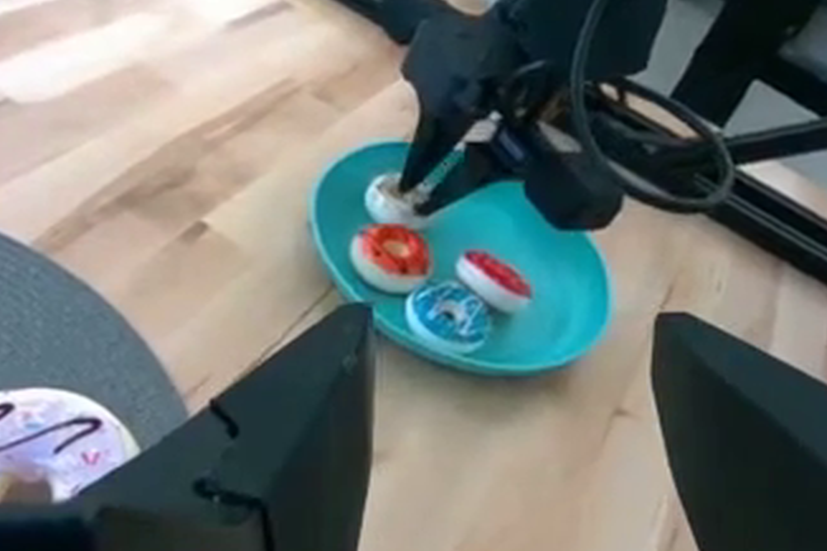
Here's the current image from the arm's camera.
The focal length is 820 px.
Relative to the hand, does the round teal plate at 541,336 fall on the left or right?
Right
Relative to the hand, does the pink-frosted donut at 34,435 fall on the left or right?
Left
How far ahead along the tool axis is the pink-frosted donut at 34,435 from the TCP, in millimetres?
~169 millimetres
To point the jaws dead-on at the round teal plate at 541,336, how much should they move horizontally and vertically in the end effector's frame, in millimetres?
46 millimetres right, 202 millimetres down
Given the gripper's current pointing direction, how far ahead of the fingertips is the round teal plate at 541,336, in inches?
~14.5 inches
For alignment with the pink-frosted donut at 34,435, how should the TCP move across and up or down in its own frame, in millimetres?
171 millimetres left, 136 millimetres down
